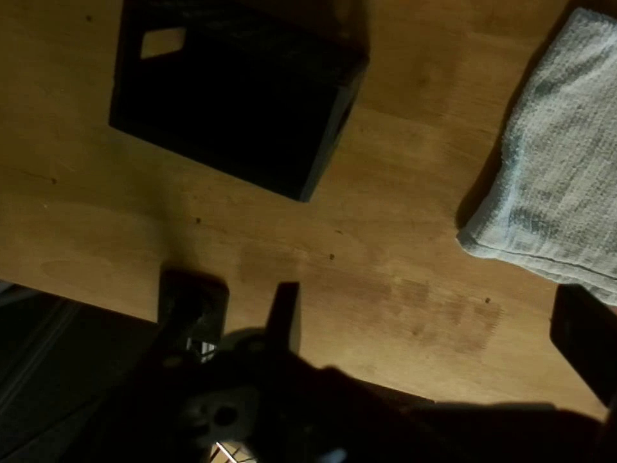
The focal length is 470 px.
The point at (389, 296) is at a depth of 48.1 cm.
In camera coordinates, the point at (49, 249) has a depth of 54.4 cm.
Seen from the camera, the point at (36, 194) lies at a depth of 51.2 cm.
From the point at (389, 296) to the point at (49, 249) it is 37.8 cm.
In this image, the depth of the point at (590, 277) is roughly 40.8 cm.
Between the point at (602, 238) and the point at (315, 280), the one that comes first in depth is the point at (602, 238).
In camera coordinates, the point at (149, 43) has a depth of 41.2 cm.
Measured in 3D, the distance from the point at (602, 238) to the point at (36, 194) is 55.0 cm.
